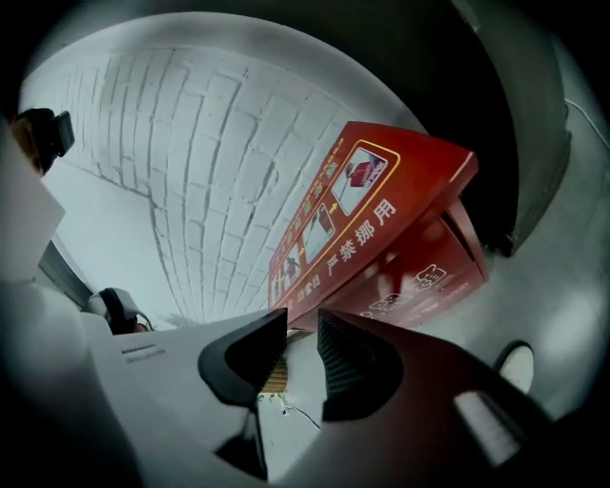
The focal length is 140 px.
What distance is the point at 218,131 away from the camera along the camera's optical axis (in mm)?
220

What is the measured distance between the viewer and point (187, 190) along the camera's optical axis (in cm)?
29.3

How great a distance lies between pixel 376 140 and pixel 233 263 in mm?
525

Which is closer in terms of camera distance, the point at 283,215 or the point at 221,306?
the point at 283,215

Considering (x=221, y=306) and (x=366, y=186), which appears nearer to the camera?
(x=366, y=186)

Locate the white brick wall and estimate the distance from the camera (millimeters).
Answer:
(192, 144), 226 millimeters

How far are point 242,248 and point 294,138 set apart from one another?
345 mm

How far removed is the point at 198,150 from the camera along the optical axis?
0.237 m

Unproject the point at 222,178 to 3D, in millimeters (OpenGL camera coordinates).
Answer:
(-191, 147, -289)

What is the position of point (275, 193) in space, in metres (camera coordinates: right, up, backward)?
(-0.070, 0.115, -0.328)

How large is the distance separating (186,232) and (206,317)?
0.862 meters

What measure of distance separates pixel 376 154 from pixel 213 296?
0.857 m

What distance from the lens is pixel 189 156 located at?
0.793 feet

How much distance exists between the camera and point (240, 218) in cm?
36.5

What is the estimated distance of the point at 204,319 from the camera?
0.907 meters

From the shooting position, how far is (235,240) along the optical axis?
41.6 cm

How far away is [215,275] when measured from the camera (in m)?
0.531

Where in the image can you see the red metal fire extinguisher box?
(400, 230)

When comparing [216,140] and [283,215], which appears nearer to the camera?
[216,140]
